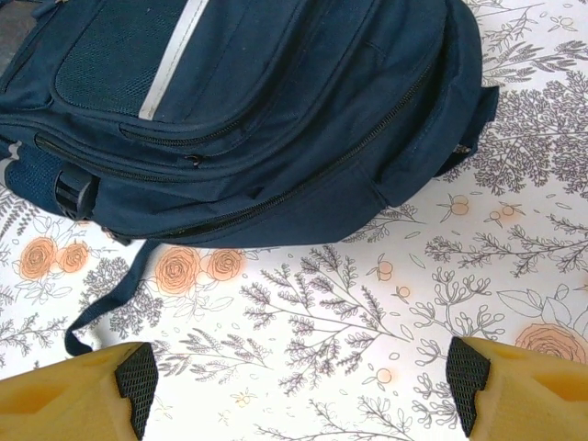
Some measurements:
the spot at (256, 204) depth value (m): 0.214
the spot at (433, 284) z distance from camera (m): 0.236
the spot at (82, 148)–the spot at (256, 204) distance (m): 0.124
